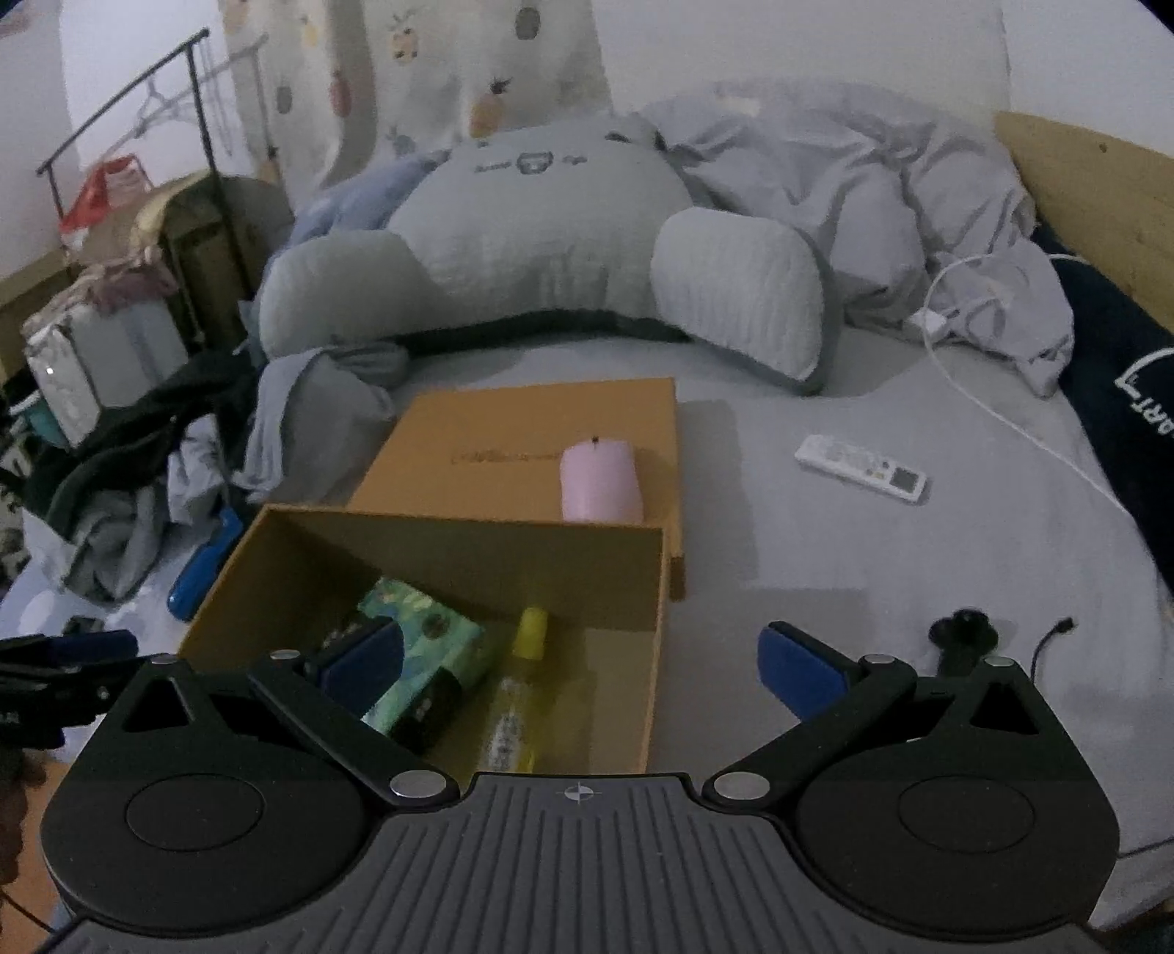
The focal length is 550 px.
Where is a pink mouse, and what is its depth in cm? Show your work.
Location: (600, 481)
Edge pixels: (558, 481), (638, 481)
Span in the image = 638 - 558 = 80 px
True span ~ 6.0 cm
Distance = focal length * true span / span in the image = 550 * 6.0 / 80 = 41.2 cm
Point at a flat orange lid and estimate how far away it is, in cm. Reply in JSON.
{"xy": [544, 434], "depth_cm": 50.0}
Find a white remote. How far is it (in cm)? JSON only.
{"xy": [859, 467], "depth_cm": 46.1}
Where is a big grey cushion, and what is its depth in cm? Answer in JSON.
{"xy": [544, 250], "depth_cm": 63.8}
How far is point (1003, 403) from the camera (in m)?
0.532
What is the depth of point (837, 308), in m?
0.550
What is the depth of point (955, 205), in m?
0.699
